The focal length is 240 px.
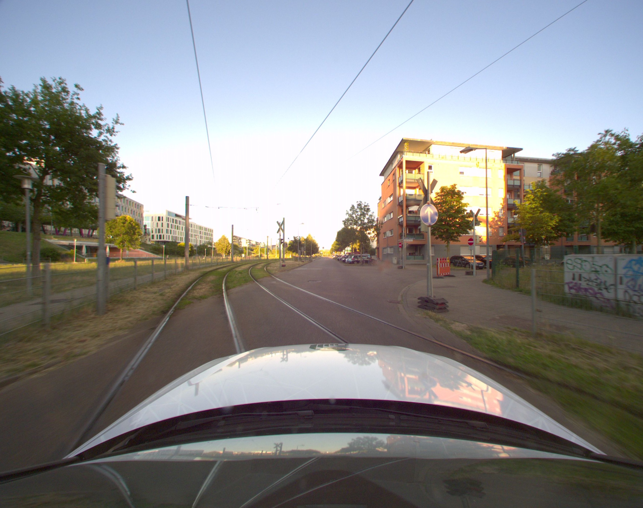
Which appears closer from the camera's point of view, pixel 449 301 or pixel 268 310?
pixel 268 310

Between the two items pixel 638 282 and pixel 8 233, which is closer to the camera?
pixel 638 282

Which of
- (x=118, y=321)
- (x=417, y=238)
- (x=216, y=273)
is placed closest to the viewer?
(x=118, y=321)

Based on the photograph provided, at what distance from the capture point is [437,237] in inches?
1155

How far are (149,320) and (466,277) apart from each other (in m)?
16.7

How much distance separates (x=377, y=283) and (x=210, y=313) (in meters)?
8.74

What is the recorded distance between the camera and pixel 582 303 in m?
6.54

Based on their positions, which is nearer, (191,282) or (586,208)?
(586,208)

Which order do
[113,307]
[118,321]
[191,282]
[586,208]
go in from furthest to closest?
[191,282], [586,208], [113,307], [118,321]

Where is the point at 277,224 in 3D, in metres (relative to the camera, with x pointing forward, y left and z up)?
(23.48, 4.69, 2.71)

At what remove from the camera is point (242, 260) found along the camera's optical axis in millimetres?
45062

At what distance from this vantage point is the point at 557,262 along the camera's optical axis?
26.2ft

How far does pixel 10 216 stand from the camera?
54042 millimetres

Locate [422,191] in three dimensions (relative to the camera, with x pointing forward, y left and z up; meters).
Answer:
(8.58, -3.45, 2.16)

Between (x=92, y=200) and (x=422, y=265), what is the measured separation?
31.0 meters

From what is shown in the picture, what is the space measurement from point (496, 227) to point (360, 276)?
96.8ft

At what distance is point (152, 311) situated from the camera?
635cm

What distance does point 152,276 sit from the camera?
11740 millimetres

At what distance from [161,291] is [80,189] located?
8.95 metres

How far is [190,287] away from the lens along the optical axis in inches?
437

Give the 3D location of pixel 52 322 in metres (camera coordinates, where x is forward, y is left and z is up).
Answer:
(4.71, 5.36, -1.34)

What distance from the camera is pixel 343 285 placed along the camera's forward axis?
11.9m

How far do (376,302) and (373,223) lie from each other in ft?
84.2
